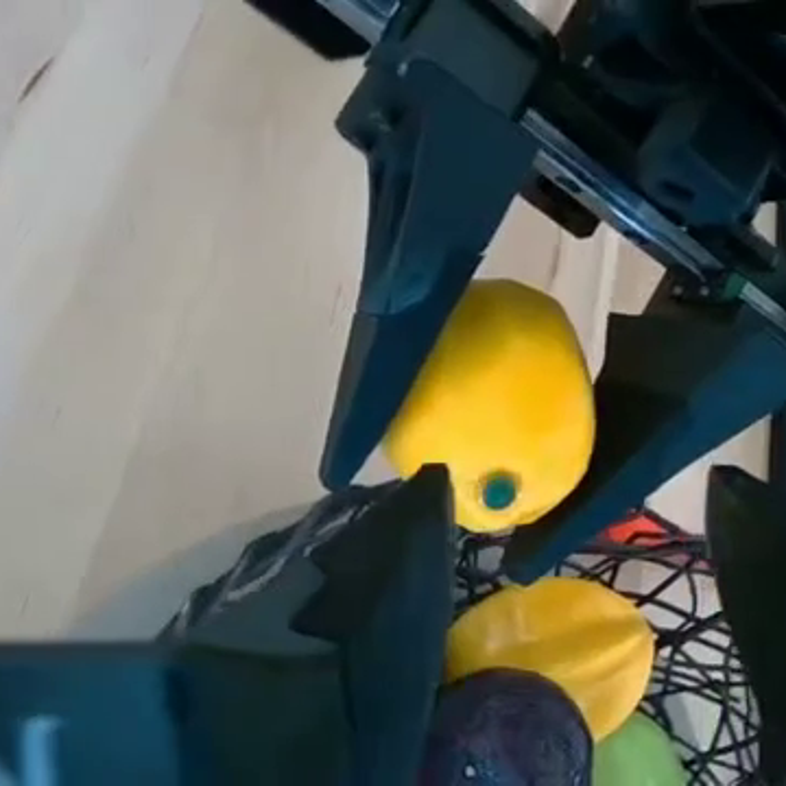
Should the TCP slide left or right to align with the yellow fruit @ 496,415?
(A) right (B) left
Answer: (B)
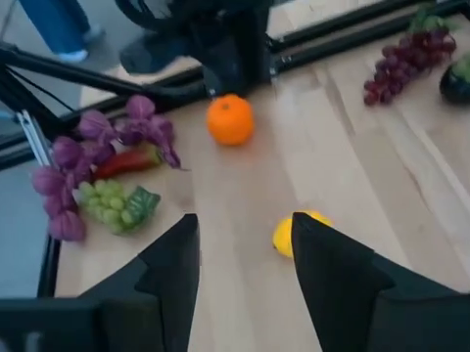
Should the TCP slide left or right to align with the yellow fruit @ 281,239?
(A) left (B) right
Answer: (B)
